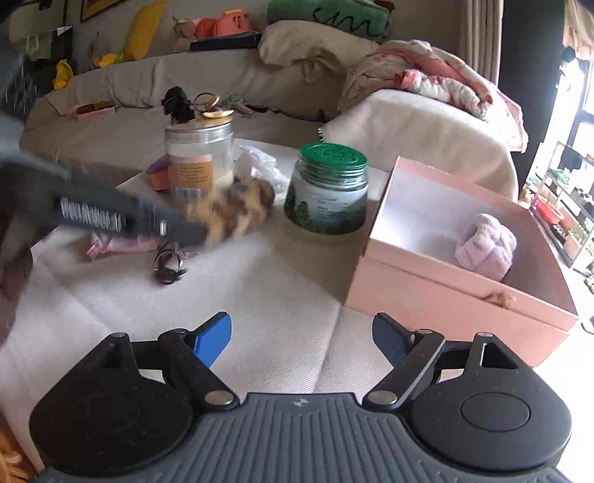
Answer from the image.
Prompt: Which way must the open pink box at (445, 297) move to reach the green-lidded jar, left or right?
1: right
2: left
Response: 2

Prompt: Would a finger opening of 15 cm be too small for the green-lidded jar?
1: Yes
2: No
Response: 2

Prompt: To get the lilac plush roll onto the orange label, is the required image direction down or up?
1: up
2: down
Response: 1

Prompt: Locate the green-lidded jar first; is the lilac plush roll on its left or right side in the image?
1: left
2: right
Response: 2

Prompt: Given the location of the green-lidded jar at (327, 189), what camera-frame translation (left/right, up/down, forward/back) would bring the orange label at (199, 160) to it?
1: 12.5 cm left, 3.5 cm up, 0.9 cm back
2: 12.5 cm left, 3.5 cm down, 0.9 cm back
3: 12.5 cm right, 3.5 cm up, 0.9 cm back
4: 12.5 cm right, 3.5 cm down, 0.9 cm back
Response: 4

